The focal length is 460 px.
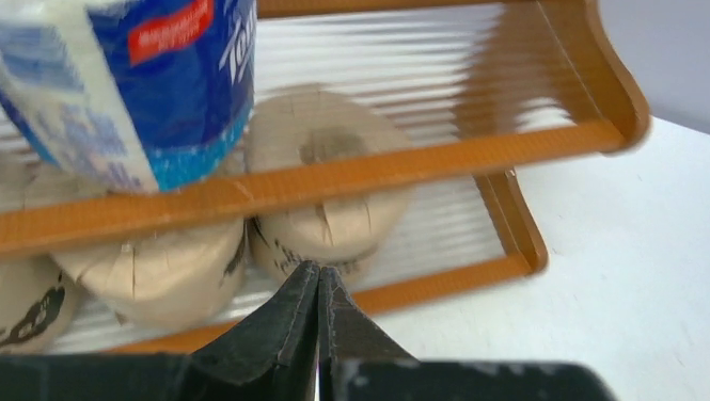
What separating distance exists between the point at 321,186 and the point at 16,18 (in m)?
0.14

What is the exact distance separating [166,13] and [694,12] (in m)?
0.48

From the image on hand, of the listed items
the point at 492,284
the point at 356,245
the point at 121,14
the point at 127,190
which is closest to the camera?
the point at 121,14

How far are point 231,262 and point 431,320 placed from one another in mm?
186

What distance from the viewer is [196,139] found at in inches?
6.80

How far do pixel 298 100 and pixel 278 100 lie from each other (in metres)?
0.01

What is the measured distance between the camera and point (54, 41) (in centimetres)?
12.3

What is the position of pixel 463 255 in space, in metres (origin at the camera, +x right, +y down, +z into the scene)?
(0.094, 0.048, 0.405)

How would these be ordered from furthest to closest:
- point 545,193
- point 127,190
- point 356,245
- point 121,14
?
point 545,193 → point 356,245 → point 127,190 → point 121,14

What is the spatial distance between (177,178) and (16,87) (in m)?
0.06

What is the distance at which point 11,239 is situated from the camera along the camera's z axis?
0.19m

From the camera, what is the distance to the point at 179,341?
0.31m

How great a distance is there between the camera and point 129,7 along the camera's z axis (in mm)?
118

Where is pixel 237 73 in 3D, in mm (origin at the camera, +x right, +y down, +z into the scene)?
(-41, -45, 163)

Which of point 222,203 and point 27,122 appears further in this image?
point 222,203

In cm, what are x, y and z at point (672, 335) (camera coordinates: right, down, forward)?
(28.4, 12.1, 41.7)

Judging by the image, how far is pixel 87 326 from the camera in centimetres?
31.2

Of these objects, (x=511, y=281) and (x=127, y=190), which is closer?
(x=127, y=190)

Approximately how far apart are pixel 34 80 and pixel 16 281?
13.4 cm

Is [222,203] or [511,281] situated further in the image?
[511,281]

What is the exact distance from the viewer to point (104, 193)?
225 mm

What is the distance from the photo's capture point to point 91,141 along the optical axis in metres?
0.17

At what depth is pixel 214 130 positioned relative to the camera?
0.574ft
